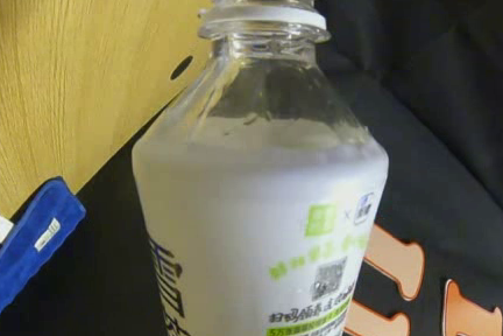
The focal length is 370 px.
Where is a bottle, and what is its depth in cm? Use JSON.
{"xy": [261, 166], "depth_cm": 6.2}
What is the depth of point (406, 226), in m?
0.73
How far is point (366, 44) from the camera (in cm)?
77.3
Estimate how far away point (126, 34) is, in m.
0.32
